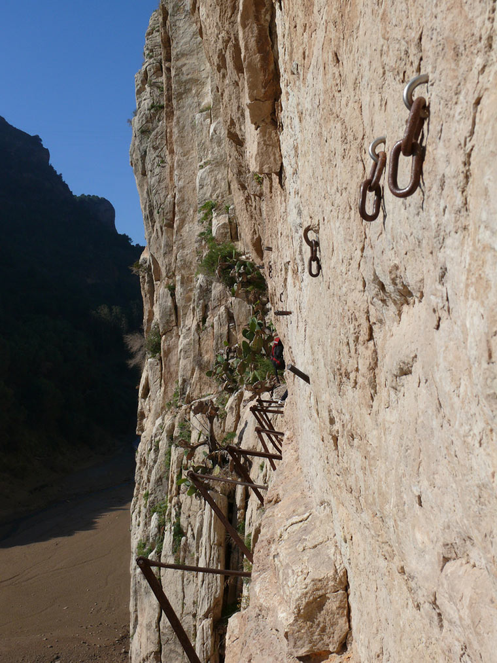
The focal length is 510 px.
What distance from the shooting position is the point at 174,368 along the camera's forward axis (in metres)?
14.9

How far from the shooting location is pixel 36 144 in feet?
213

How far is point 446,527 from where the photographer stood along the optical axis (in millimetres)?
1334

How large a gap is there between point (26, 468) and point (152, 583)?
83.9 ft

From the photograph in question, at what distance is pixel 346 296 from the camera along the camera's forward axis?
2201 mm

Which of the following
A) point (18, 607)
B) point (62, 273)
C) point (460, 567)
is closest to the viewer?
point (460, 567)

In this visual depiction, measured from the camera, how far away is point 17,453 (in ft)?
90.6

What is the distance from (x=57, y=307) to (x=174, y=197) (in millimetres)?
30511

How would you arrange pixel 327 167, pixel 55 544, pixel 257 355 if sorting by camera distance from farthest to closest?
pixel 55 544, pixel 257 355, pixel 327 167

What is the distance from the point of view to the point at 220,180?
13859mm

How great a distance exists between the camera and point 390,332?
1726 millimetres

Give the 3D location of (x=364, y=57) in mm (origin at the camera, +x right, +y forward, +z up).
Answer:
(394, 1725, 930)

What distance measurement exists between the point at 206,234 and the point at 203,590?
28.4 feet

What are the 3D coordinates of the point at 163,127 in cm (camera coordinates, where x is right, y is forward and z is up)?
(-267, 1602, 641)

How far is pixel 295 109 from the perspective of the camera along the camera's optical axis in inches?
128

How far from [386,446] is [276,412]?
6130mm

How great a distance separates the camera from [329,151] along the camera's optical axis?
2.27 m

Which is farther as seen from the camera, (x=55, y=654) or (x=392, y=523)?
(x=55, y=654)

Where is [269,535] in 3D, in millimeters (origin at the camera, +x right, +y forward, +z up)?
(153, 3666, -1467)

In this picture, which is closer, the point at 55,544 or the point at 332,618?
the point at 332,618

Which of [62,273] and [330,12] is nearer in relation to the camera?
[330,12]

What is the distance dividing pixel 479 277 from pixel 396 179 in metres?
0.39

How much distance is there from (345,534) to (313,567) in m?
0.34
